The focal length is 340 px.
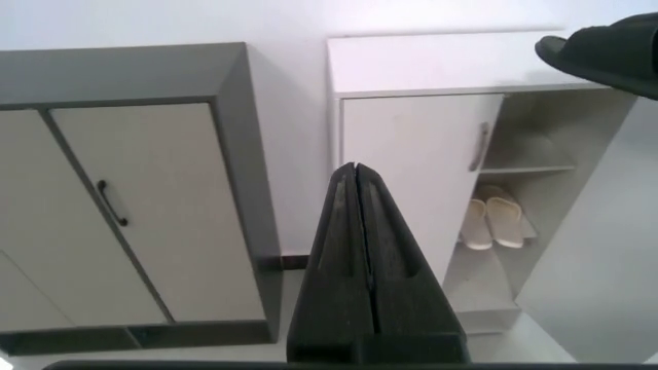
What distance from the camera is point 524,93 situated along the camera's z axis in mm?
848

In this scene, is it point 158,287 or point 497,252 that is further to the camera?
point 497,252

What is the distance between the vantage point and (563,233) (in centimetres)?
78.4

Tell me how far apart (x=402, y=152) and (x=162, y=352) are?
0.952 m

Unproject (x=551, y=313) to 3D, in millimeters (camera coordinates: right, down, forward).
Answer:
(577, 316, 872)

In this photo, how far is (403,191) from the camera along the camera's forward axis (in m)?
0.677

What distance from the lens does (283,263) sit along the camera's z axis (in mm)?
1248

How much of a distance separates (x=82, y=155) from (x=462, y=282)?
1.007m

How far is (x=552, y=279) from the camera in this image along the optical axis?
0.842 m

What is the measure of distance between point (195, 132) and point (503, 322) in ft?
3.427

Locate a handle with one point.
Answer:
[481,147]

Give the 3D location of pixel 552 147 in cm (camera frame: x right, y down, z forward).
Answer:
(53.0, -10.0, 79.8)

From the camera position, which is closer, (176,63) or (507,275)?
(176,63)

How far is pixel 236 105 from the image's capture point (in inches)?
26.15

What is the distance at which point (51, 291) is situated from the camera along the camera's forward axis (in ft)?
2.835

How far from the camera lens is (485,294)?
101.1 cm

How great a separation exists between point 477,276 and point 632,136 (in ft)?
1.904

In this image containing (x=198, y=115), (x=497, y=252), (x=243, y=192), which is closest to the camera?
(x=198, y=115)
